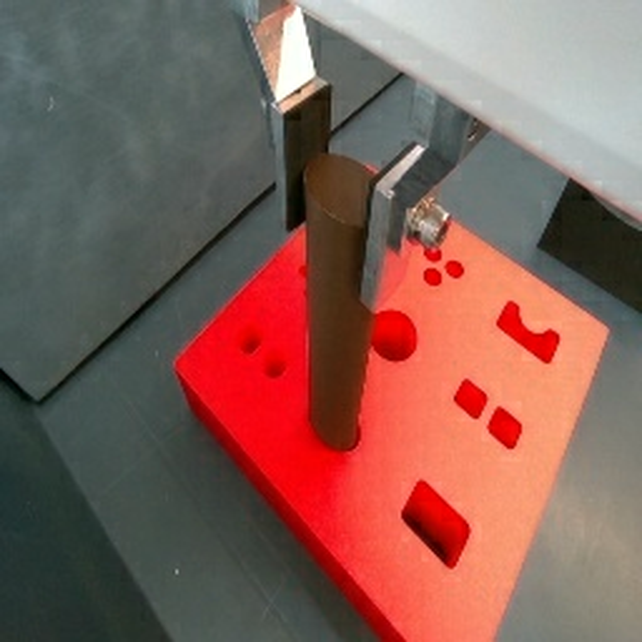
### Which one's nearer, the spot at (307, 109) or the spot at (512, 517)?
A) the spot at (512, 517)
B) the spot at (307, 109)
B)

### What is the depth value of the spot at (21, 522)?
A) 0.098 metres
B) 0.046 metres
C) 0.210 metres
C)

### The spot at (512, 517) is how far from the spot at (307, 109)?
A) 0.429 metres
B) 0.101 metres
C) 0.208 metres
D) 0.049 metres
C)

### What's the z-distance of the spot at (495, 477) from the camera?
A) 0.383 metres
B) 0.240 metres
B)

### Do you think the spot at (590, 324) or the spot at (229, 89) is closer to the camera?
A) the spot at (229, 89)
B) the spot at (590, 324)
B)

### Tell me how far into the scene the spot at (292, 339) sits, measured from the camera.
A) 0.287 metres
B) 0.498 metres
A)

